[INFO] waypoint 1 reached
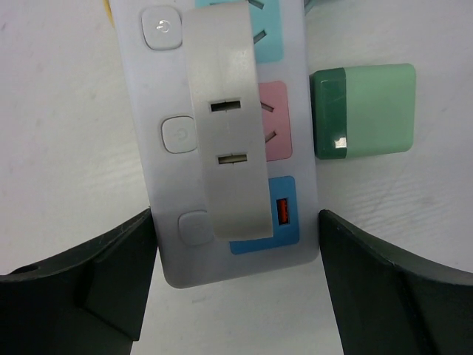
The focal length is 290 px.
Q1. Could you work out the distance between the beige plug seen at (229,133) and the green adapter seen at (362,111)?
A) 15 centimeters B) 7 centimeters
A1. B) 7 centimeters

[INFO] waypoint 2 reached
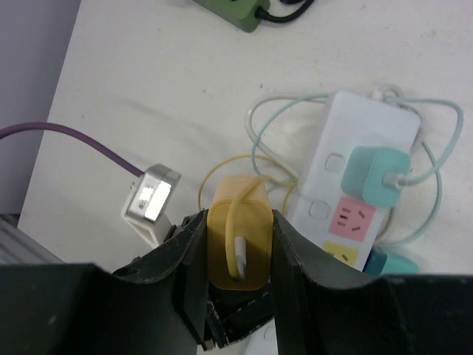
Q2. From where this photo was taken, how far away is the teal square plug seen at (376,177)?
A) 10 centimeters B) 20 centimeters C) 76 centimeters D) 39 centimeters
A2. B) 20 centimeters

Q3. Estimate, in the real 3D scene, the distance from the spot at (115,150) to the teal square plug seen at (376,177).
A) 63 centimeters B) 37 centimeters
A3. B) 37 centimeters

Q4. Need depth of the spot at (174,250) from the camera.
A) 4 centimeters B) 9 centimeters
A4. B) 9 centimeters

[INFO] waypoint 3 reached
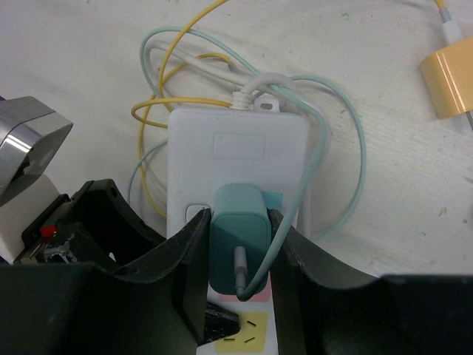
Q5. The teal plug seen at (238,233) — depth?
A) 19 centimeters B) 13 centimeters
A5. B) 13 centimeters

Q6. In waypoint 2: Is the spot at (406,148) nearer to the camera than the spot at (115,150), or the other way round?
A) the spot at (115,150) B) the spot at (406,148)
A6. B) the spot at (406,148)

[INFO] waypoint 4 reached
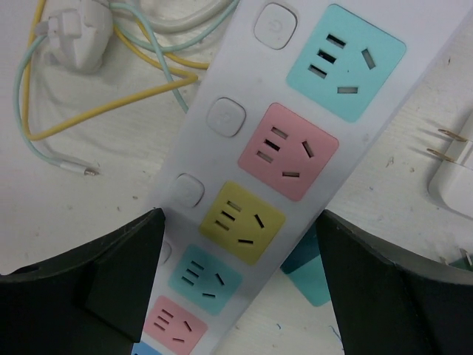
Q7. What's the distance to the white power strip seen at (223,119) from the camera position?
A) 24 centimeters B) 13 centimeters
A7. B) 13 centimeters

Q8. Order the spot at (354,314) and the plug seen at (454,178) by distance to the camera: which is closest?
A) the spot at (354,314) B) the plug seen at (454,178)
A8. A) the spot at (354,314)

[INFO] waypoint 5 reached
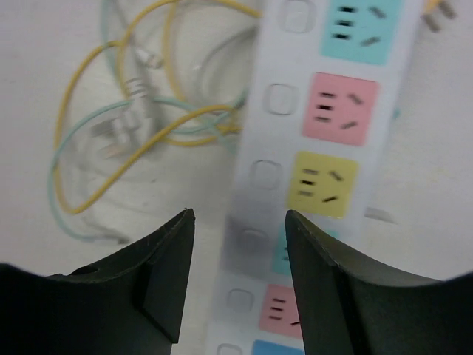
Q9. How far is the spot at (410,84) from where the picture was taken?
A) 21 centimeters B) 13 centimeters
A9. A) 21 centimeters

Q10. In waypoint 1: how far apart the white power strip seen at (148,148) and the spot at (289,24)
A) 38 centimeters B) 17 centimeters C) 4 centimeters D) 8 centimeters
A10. D) 8 centimeters

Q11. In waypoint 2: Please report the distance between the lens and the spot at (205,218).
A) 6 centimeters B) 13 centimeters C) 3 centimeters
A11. B) 13 centimeters

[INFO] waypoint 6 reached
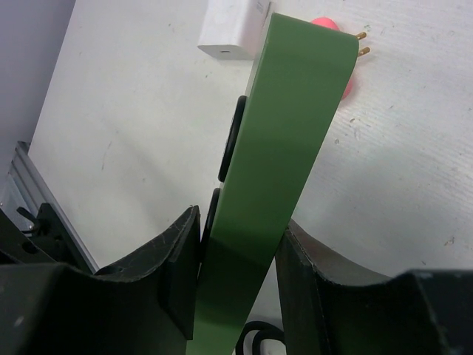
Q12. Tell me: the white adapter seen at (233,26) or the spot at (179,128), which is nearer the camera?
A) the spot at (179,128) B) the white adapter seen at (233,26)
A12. B) the white adapter seen at (233,26)

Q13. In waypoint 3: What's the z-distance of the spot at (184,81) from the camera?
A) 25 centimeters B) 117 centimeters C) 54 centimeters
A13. A) 25 centimeters

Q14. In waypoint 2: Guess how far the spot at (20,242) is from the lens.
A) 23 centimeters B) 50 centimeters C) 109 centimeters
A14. B) 50 centimeters

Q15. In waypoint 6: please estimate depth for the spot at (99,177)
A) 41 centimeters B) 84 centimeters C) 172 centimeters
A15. A) 41 centimeters

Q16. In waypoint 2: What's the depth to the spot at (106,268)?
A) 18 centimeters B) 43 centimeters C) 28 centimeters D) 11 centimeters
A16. B) 43 centimeters

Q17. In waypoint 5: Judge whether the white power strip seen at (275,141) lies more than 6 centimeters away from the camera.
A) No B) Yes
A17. B) Yes

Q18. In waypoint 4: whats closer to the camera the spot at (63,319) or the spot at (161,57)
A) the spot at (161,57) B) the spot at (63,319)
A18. B) the spot at (63,319)

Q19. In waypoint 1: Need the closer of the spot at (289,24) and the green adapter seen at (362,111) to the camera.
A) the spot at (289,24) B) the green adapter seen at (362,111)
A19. A) the spot at (289,24)

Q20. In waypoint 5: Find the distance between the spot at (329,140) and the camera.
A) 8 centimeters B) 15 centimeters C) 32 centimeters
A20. B) 15 centimeters

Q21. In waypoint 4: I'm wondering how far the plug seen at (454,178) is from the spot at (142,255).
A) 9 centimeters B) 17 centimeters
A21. B) 17 centimeters

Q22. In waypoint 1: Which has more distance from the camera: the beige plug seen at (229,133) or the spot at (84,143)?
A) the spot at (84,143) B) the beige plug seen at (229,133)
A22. A) the spot at (84,143)

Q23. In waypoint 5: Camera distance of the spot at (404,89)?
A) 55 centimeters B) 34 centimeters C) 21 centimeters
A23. C) 21 centimeters

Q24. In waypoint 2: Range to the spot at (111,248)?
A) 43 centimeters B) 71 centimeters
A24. A) 43 centimeters

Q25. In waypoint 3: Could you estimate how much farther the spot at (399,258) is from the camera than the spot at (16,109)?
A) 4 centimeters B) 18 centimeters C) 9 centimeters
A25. C) 9 centimeters

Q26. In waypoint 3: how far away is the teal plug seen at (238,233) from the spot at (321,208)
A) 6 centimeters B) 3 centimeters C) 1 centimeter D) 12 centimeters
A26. D) 12 centimeters

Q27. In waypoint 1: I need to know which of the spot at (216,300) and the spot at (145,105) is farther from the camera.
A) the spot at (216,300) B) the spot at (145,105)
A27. A) the spot at (216,300)

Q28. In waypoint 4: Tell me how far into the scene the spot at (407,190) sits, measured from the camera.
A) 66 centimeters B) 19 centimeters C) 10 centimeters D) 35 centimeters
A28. B) 19 centimeters

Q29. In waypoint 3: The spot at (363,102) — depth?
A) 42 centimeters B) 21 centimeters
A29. B) 21 centimeters

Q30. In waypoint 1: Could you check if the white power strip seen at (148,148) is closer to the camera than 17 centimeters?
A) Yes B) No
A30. A) Yes

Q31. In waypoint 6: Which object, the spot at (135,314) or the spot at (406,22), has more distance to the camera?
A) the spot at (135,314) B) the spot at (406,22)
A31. B) the spot at (406,22)

